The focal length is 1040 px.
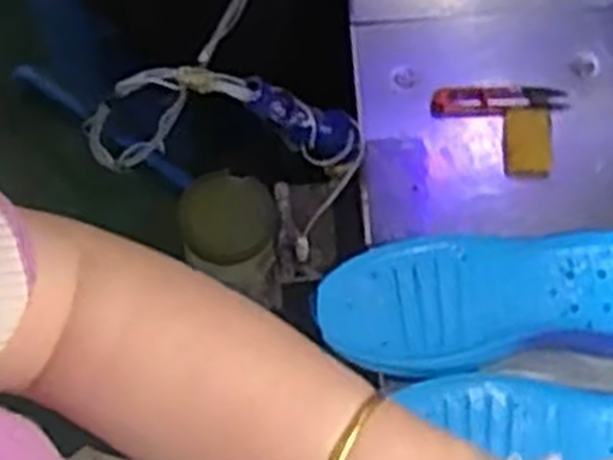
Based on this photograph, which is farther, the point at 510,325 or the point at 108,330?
the point at 510,325

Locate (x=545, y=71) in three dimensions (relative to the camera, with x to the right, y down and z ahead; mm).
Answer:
(182, -121, 799)

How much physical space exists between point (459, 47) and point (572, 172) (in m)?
0.13

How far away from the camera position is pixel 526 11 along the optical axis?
830 millimetres

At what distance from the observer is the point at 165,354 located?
14.63 inches

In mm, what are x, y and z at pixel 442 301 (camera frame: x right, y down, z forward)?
(94, 49, 715)

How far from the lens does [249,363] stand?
0.37 metres

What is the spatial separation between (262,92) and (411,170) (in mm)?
148

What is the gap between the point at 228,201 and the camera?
81.0 cm

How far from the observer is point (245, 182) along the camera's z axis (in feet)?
2.68

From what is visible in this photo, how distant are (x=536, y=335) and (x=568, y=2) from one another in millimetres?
289

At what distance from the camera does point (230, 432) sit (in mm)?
377

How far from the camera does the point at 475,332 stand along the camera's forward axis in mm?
703

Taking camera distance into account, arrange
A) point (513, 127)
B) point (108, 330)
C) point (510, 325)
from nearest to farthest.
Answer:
point (108, 330) → point (510, 325) → point (513, 127)

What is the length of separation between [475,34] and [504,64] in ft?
0.12

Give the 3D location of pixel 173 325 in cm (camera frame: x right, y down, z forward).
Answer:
(-4.8, 3.5, 37.4)

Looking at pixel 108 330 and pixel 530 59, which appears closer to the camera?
pixel 108 330

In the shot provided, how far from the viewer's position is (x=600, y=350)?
69.6 cm

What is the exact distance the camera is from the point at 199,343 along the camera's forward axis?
1.225 ft

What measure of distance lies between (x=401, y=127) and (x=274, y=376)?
0.45m

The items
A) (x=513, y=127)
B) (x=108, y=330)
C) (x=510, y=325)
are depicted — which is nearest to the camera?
(x=108, y=330)

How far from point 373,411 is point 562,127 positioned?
0.46 metres
